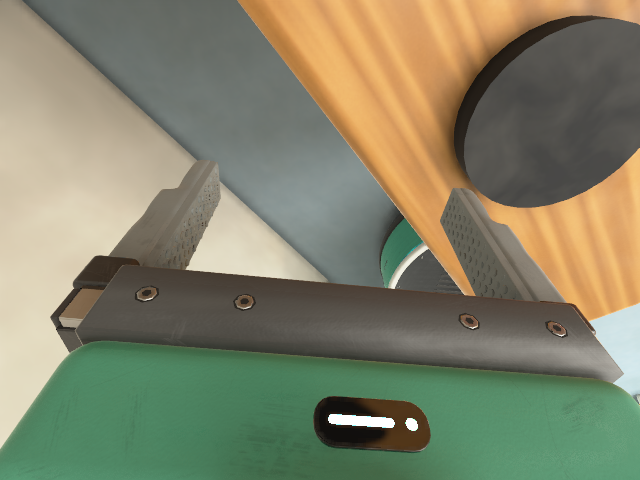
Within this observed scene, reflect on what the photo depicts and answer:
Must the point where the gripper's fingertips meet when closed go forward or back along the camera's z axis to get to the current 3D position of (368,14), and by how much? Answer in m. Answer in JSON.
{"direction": "forward", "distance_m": 0.059}

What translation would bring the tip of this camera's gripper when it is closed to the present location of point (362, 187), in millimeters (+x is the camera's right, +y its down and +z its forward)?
(138, -156, 977)

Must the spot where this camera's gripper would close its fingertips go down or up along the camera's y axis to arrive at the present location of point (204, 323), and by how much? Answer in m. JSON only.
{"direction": "down", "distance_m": 0.040}

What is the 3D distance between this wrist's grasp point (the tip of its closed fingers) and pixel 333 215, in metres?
1.05

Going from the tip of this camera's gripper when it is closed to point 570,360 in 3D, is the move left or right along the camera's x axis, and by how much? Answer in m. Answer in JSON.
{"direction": "right", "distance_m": 0.045}

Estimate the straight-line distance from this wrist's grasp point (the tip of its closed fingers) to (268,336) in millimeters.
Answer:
107

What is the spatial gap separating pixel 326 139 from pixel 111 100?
0.60 metres

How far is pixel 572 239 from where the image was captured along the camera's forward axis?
0.34 m

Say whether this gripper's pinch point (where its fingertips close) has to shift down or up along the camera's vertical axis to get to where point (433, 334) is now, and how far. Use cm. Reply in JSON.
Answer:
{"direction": "down", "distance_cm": 4.3}

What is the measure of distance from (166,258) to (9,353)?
0.56 metres

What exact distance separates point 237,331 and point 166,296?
1.8 cm

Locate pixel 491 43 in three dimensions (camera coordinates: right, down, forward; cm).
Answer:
(12.0, -13.7, 23.3)

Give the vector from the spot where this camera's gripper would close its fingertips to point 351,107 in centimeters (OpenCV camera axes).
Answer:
(1.7, -8.0, 9.7)

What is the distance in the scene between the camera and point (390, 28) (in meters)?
0.23

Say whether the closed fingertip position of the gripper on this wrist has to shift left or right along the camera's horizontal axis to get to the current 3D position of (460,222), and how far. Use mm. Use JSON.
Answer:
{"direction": "right", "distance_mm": 55}

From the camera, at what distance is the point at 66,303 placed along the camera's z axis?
8.0cm

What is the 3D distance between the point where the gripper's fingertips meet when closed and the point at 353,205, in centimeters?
103.2

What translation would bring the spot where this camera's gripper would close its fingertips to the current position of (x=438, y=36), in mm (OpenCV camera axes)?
(74, -117, 67)

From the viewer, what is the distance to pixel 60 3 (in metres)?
0.82

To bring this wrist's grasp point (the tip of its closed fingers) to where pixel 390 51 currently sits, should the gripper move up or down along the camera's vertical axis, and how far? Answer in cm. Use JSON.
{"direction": "up", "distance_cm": 11.0}
